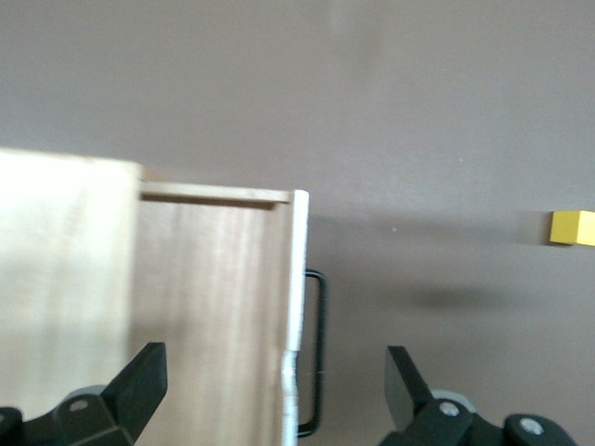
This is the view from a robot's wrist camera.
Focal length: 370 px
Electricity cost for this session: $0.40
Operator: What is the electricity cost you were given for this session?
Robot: The electricity cost for this session is $0.40.
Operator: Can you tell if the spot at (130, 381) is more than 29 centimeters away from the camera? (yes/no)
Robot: no
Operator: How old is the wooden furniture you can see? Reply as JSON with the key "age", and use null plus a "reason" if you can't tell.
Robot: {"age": null, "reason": "The photo doesn't show how old the wooden furniture is."}
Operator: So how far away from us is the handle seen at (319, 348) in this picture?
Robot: Around 52 centimeters.
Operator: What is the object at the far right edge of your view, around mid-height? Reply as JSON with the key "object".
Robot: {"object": "yellow block"}
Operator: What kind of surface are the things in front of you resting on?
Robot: A plain, smooth grey surface
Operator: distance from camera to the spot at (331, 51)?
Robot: It's roughly 52 centimeters from the lens.
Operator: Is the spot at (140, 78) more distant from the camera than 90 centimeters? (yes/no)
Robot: no
